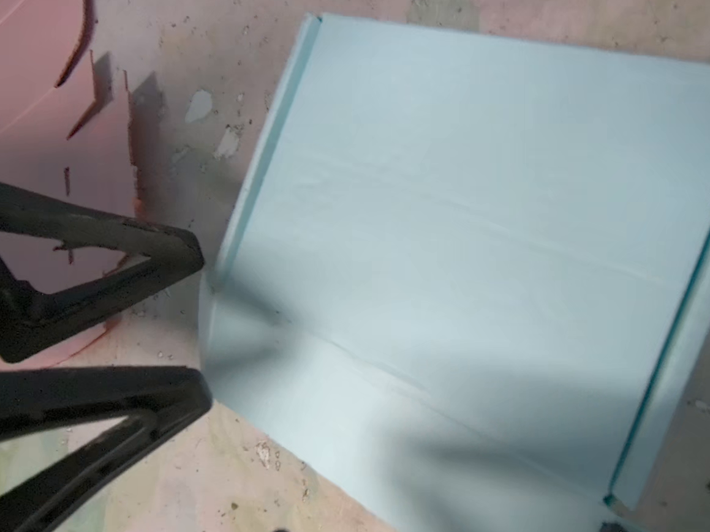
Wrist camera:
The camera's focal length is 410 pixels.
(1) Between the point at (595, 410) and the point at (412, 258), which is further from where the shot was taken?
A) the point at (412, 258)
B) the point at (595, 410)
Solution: A
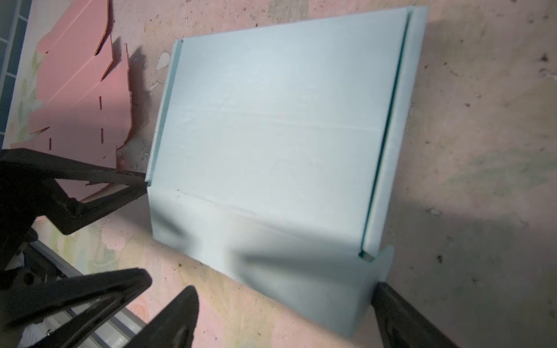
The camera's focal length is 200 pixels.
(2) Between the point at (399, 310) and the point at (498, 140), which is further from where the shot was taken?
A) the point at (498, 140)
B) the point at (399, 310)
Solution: A
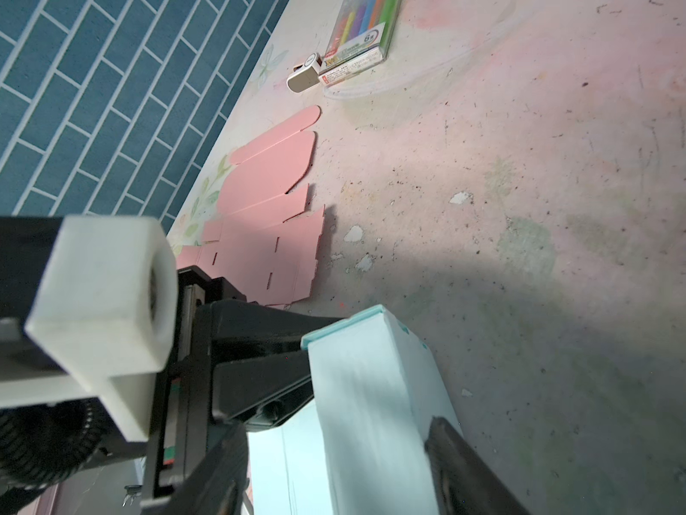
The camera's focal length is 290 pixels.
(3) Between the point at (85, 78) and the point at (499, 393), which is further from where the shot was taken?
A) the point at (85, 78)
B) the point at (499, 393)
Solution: A
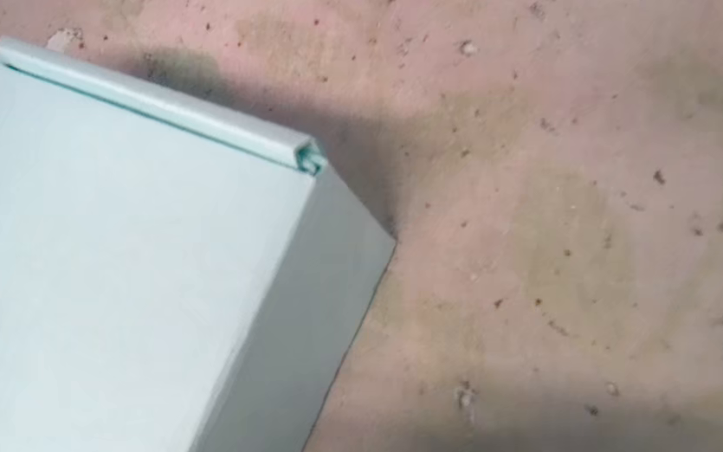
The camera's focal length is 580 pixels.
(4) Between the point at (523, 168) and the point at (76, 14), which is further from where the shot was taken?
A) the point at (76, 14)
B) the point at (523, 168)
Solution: A
